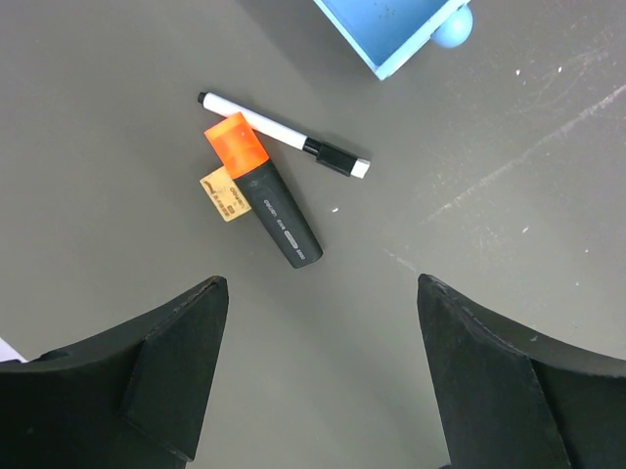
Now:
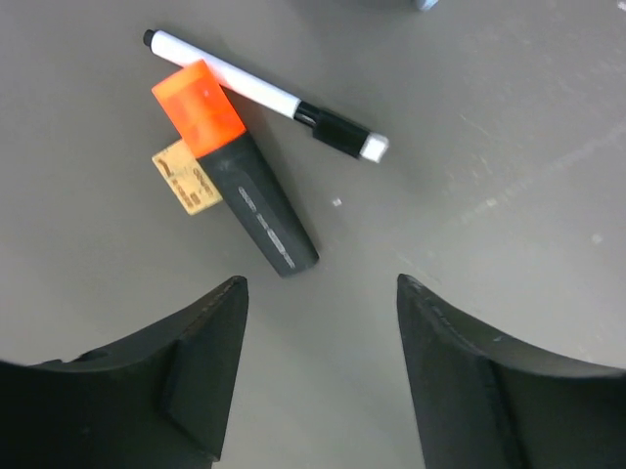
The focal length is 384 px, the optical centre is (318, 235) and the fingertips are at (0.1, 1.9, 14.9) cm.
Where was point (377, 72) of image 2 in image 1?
[359, 117]
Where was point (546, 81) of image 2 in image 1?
[475, 120]
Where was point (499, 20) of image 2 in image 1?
[439, 82]
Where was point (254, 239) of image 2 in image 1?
[274, 239]
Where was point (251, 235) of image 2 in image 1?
[272, 236]
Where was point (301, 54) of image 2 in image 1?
[308, 106]
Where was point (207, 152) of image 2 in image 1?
[241, 175]
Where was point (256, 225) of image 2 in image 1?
[276, 227]
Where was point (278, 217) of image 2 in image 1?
[292, 221]
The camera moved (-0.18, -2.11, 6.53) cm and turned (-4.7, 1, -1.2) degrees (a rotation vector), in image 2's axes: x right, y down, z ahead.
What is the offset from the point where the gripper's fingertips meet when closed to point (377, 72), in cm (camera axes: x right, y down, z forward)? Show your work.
Same point in image 1: (359, 117)
Lens distortion: small
Corrected for the turn = (359, 117) rotated by (4.7, -1, 1.2) degrees = (356, 83)
Shift in x = 356 - 377 = -21 px
Pixels from centre = 356 - 318 = 38 px
Depth = (focal length × move right - pixels from centre × move ahead) / shift = (384 × (-0.18) - 38 × 6.53) / (-21) = (-69.12 - 248.14) / (-21) = -317.26 / (-21) = 15.1 cm
Right of the camera = (x - centre x) × depth / focal length = (377 - 318) × 15.1 / 384 = 2.3 cm
Down from the camera = (y - centre y) × depth / focal length = (72 - 235) × 15.1 / 384 = -6.4 cm
From the fingertips = (right, down, depth) - fingertips = (2.3, -6.4, 15.1) - (0.1, 1.9, 14.9) = (2.2, -8.3, 0.2) cm
Would closing now pinch that exact spot? no
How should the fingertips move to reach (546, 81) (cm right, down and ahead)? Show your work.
Same point in image 1: (475, 120)
Lens distortion: small
Corrected for the turn = (475, 120) rotated by (4.7, -1, 1.2) degrees = (474, 89)
Shift in x = 474 - 546 = -72 px
Pixels from centre = 474 - 318 = 156 px
Depth = (focal length × move right - pixels from centre × move ahead) / shift = (384 × (-0.18) - 156 × 6.53) / (-72) = (-69.12 - 1018.68) / (-72) = -1087.8 / (-72) = 15.1 cm
Right of the camera = (x - centre x) × depth / focal length = (546 - 318) × 15.1 / 384 = 9.0 cm
Down from the camera = (y - centre y) × depth / focal length = (81 - 235) × 15.1 / 384 = -6.1 cm
From the fingertips = (right, down, depth) - fingertips = (9.0, -6.1, 15.1) - (0.1, 1.9, 14.9) = (8.9, -8.0, 0.2) cm
Would closing now pinch that exact spot? no
